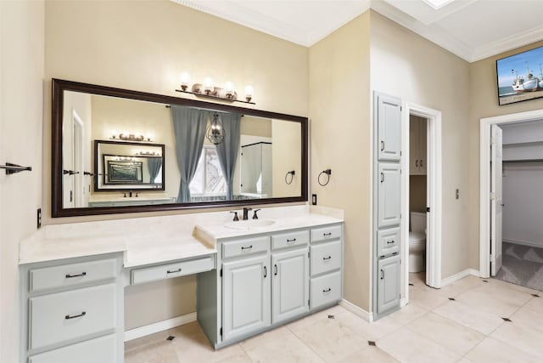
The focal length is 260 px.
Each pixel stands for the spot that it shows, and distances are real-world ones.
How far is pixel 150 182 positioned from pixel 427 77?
3167mm

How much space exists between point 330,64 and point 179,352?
304cm

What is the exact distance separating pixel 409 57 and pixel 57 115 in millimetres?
3255

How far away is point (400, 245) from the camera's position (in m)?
2.71

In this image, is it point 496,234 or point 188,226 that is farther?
point 496,234

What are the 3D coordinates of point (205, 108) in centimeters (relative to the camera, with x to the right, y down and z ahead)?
(-62, -69, 246)

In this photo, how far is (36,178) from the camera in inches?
68.2

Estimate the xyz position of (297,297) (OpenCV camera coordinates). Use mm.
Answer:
(236, 1054, 2381)

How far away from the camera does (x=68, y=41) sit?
1.92 metres

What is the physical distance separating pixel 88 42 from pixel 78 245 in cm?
150

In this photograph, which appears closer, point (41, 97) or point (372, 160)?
point (41, 97)

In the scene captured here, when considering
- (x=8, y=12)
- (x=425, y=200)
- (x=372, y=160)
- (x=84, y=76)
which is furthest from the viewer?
(x=425, y=200)

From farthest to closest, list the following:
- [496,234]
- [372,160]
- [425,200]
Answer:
[425,200] → [496,234] → [372,160]

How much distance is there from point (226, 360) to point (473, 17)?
13.1 feet

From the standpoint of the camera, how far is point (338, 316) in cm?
252

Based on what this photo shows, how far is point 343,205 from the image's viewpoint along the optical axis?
271 centimetres

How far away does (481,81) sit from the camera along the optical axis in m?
3.51

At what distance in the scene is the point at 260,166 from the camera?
2.82 m

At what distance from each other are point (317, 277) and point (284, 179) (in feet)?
3.60

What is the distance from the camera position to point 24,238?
152 cm

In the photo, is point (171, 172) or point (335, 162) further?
point (335, 162)

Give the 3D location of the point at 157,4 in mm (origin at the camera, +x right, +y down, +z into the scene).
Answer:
(-985, -1524, 2252)

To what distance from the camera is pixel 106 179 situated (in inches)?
83.0
